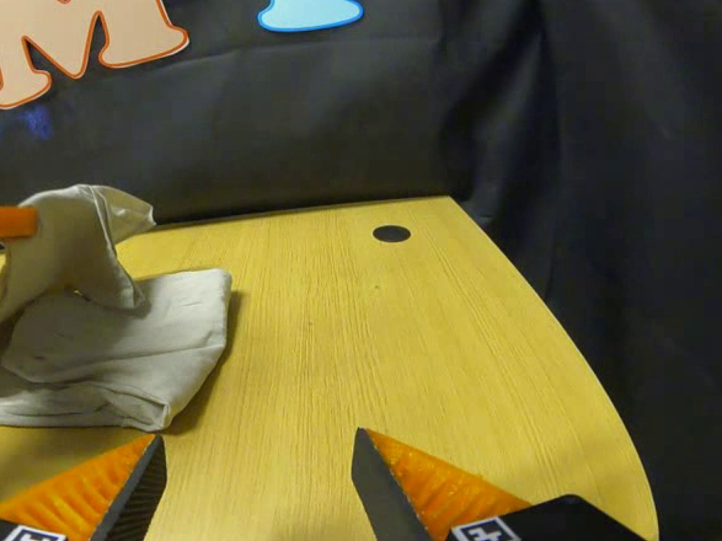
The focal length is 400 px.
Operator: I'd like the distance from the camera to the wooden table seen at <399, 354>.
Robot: about 368 millimetres
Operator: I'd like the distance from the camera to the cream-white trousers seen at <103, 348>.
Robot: about 315 millimetres
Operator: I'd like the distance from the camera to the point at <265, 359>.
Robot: about 365 millimetres
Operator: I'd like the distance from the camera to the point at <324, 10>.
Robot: about 486 millimetres
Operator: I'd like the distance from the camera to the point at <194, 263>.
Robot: about 547 millimetres
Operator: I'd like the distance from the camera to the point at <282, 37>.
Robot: about 502 millimetres
